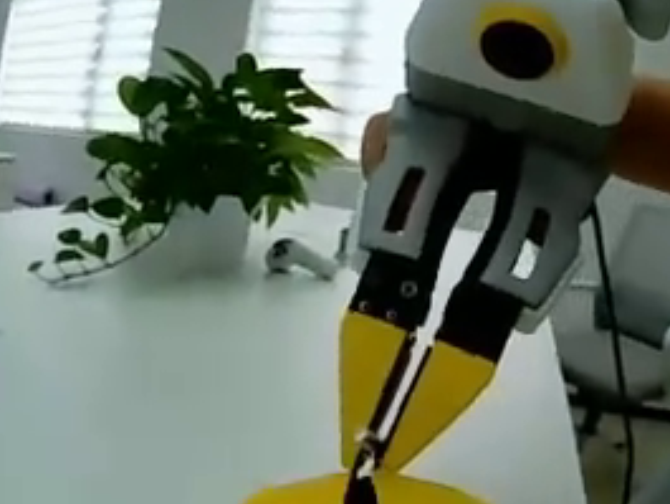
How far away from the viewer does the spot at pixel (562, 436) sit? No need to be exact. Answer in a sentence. That's 0.43 m.
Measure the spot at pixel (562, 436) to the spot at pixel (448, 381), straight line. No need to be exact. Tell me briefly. ~0.35 m
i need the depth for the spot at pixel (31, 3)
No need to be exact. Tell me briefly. About 3.29 m from the camera.
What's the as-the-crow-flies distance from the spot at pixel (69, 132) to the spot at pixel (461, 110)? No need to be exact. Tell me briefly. About 3.53 m apart.
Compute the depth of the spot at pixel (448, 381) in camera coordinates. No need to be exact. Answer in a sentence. I'd say 0.15 m.
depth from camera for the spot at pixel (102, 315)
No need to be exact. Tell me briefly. Around 0.59 m.
